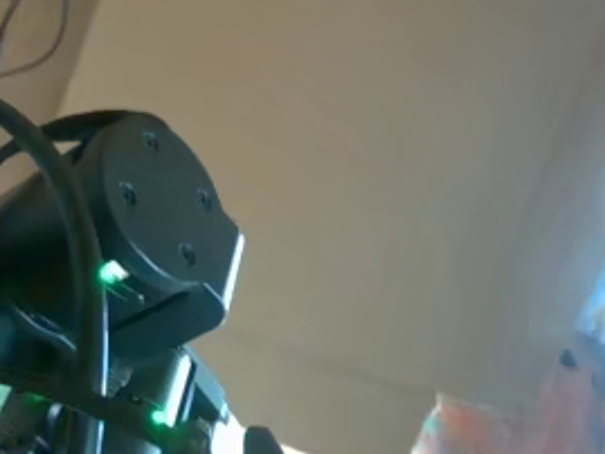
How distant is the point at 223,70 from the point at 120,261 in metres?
0.780

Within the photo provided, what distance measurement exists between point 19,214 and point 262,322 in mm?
838

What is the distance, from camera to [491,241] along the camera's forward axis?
104.3cm

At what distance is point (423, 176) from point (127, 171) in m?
0.830

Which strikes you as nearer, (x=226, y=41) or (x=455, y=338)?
(x=226, y=41)

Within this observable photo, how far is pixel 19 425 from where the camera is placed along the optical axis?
0.256m

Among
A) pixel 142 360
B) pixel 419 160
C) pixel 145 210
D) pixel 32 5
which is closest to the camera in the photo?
pixel 145 210

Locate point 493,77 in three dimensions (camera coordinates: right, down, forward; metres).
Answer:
(0.251, -0.199, 0.988)

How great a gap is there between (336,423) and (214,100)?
504mm

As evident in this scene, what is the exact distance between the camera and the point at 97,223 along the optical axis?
0.199 m

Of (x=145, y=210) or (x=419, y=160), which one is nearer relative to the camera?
(x=145, y=210)

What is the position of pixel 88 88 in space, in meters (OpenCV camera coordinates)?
(-0.285, -0.184, 0.943)

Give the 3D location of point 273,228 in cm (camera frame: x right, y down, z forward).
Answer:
(-4.2, 0.1, 100.7)

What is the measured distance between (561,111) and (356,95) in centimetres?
27.7

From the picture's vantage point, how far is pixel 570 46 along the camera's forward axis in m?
0.988

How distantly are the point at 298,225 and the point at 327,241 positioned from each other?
0.047 meters

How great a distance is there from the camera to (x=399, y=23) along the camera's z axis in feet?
3.146

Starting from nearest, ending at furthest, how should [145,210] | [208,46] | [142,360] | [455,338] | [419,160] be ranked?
[145,210] → [142,360] → [208,46] → [419,160] → [455,338]

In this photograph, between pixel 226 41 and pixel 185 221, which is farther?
pixel 226 41

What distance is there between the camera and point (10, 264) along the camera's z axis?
217mm

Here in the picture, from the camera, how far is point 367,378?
1078 mm

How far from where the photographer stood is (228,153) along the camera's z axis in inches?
38.48

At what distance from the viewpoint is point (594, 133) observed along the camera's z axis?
40.10 inches
